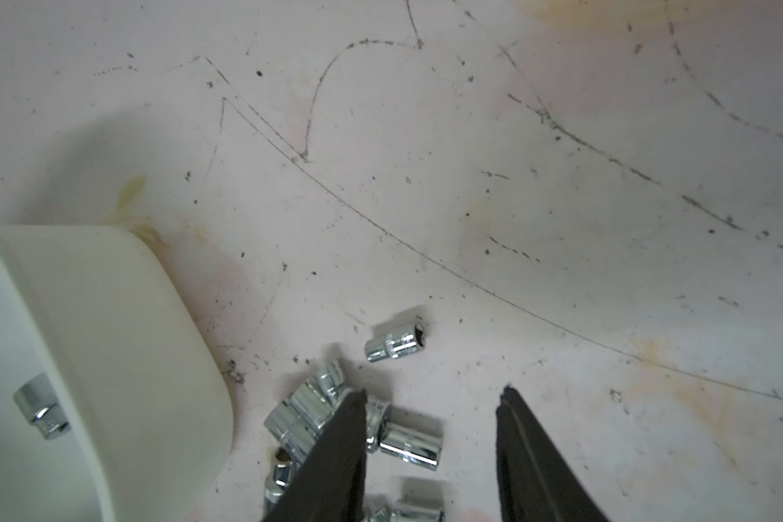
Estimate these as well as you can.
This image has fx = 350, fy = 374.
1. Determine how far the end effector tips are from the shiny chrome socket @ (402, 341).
5.8cm
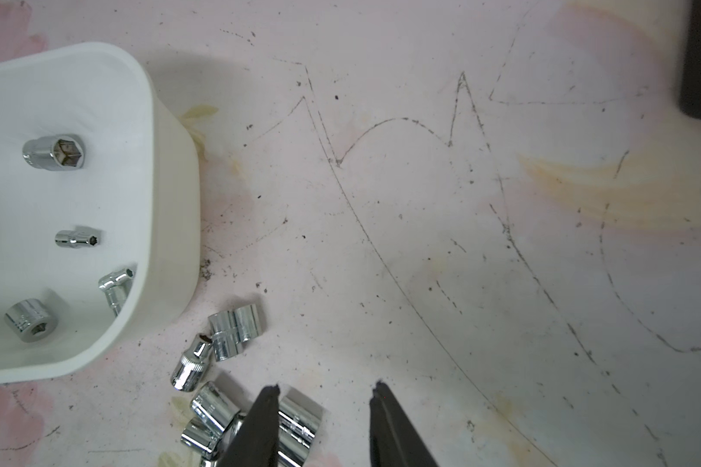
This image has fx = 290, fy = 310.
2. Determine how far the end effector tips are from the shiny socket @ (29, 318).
21.7cm
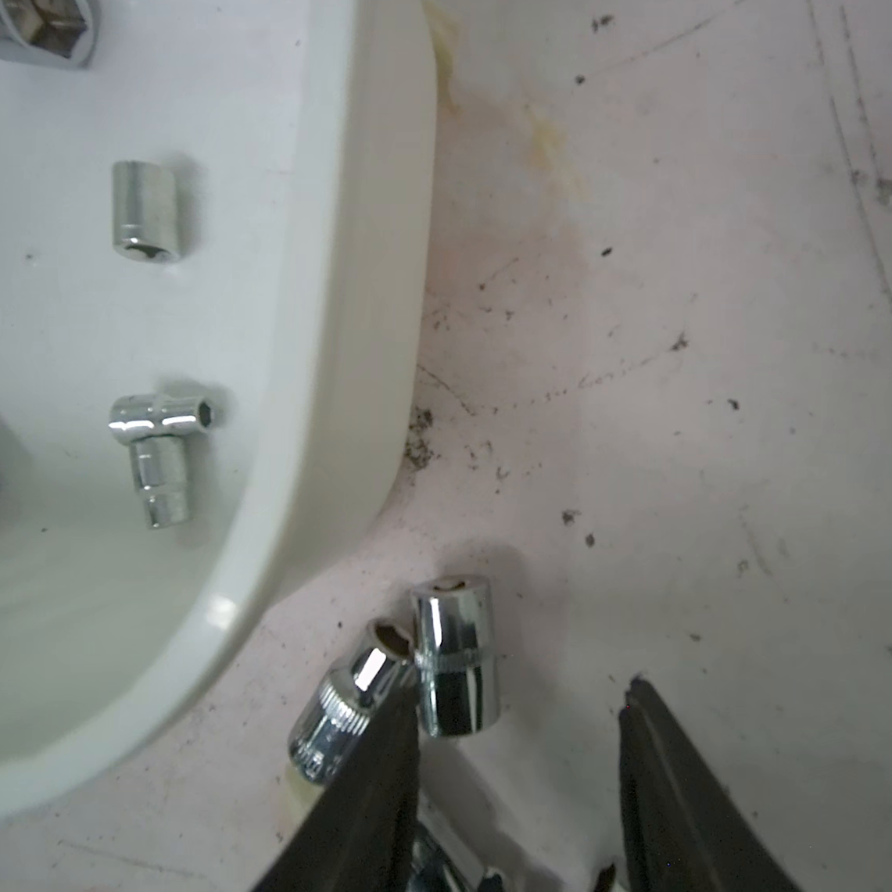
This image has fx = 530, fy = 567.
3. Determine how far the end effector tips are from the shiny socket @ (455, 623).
2.1cm
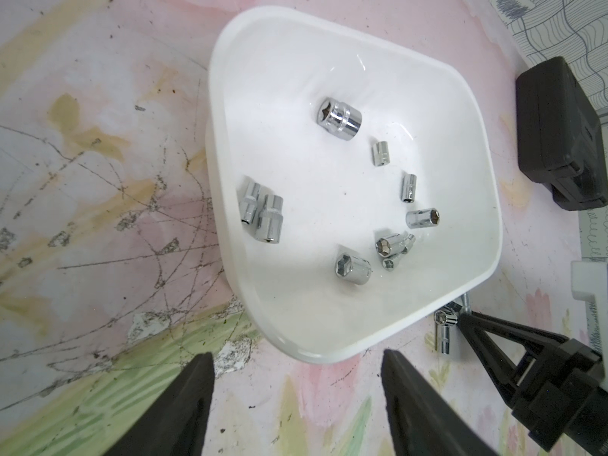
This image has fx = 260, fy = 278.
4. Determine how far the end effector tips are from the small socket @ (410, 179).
21.9cm
